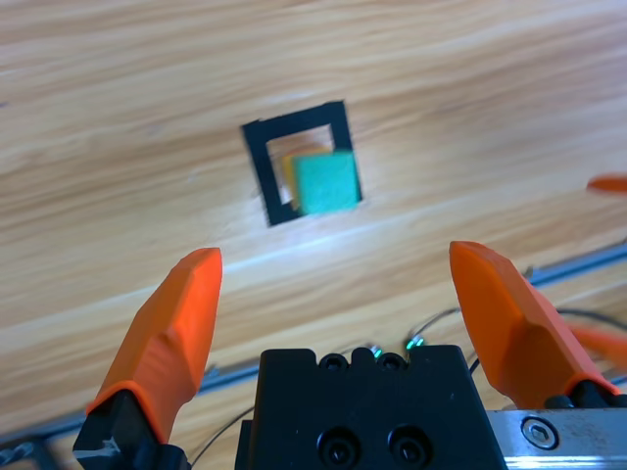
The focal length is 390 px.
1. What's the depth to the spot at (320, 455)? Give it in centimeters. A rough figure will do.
Approximately 6 centimeters
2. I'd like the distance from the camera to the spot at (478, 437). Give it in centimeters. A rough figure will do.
Approximately 6 centimeters
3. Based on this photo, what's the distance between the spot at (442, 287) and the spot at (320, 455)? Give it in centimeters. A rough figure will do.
Approximately 41 centimeters
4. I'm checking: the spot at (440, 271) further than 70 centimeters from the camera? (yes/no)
No
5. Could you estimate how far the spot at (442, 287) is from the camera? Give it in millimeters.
Approximately 448 millimeters
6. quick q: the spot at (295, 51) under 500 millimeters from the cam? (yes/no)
Yes
